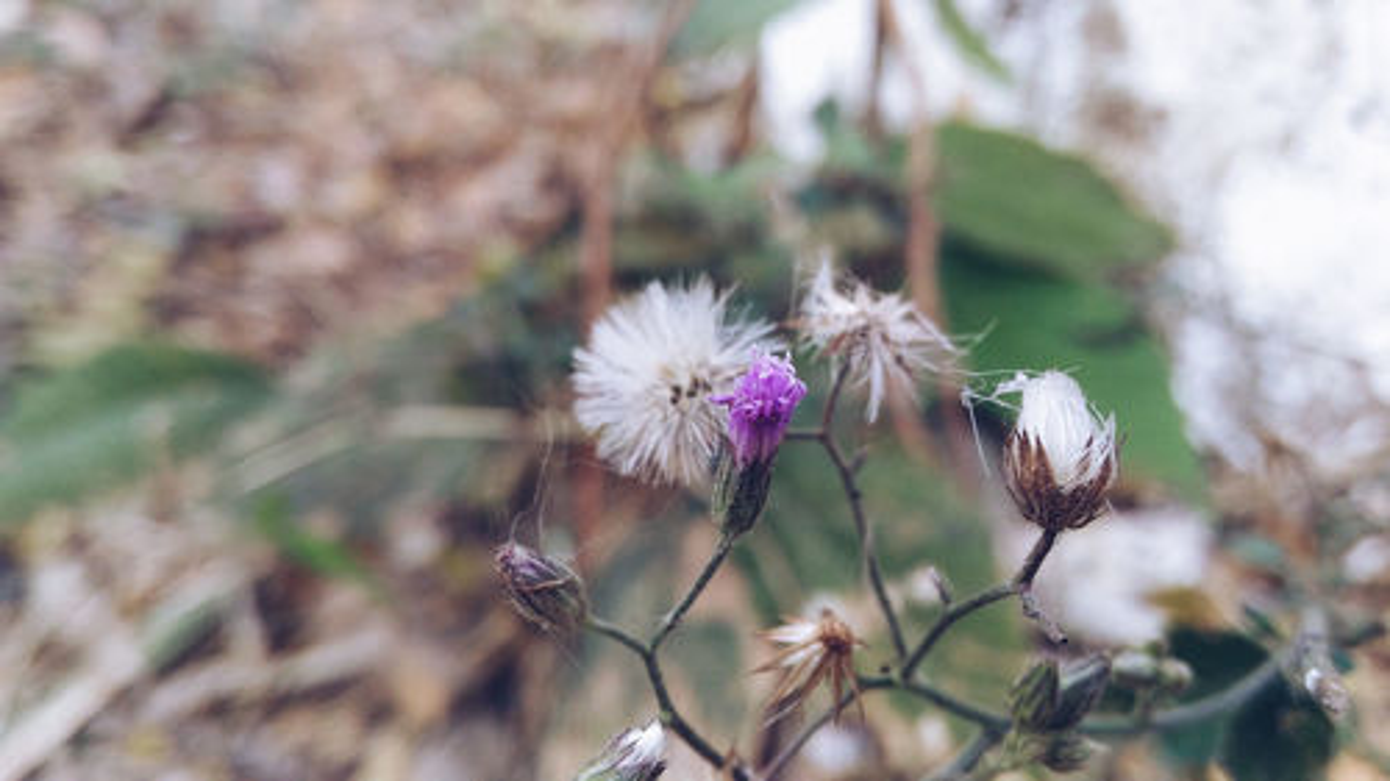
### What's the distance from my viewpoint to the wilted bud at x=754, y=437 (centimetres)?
The z-distance from the camera to the wilted bud at x=754, y=437 is 9 cm.

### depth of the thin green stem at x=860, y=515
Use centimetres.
Relative to the camera, the thin green stem at x=860, y=515 sits at a depth of 11 cm.

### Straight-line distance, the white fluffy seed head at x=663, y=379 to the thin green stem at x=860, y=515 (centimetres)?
From the white fluffy seed head at x=663, y=379 to the thin green stem at x=860, y=515 it is 2 cm.

